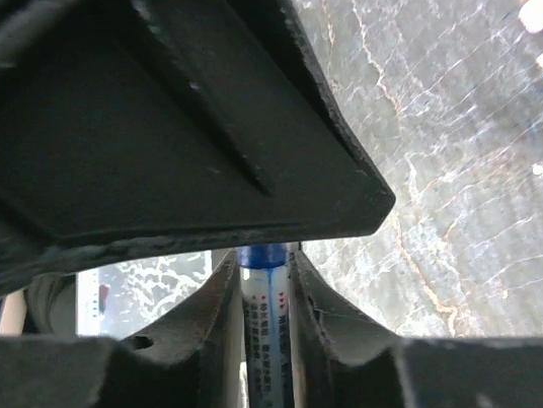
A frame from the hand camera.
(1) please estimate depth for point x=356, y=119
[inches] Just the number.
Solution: 11.1
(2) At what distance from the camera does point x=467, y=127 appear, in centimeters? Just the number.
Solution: 22.1
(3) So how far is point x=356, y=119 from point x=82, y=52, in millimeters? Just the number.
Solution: 232
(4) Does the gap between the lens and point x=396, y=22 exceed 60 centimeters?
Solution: no
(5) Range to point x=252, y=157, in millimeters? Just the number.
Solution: 82
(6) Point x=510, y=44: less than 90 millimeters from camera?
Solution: no
